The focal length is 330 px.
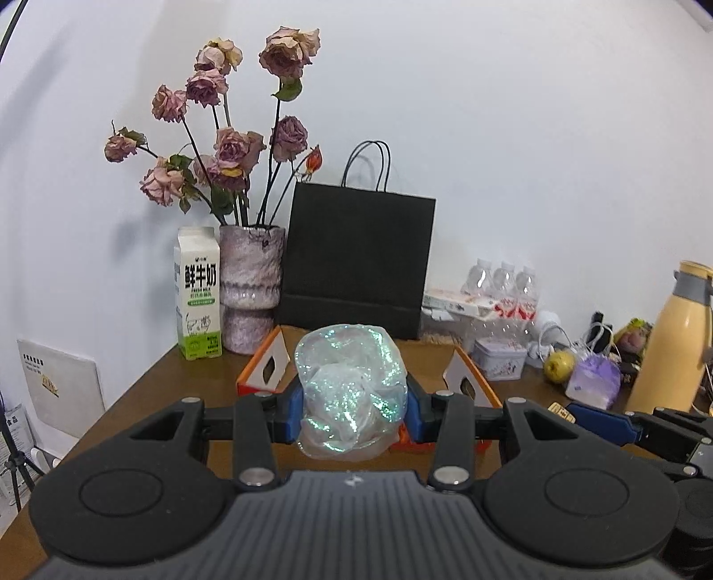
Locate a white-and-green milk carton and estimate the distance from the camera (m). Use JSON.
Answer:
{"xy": [198, 299], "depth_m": 0.532}

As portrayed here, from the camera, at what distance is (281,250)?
1.953ft

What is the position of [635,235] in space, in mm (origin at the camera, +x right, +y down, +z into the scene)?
(821, -181, 702)

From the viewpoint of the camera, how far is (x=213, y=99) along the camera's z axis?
0.39 metres

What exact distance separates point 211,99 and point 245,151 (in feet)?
0.32

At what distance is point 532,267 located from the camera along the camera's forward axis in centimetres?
70.8

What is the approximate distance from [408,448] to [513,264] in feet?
1.70

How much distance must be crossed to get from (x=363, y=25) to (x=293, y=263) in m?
0.57

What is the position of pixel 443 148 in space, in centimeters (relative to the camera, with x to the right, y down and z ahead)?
(19.0, -31.8, 64.1)

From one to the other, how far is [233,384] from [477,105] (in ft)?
2.45

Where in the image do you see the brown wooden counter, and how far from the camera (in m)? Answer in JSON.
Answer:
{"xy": [147, 402], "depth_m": 0.393}

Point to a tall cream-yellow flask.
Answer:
(673, 339)

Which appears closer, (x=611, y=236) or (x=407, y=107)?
(x=407, y=107)

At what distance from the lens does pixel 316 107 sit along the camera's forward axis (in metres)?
0.61

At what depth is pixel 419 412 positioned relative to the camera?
10.9 cm

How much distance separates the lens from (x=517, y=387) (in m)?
0.58

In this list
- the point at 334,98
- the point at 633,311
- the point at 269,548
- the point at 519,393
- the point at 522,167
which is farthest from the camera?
the point at 633,311

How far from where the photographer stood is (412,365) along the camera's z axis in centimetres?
58.9

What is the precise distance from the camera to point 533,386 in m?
0.59

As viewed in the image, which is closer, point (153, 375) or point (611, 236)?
point (153, 375)
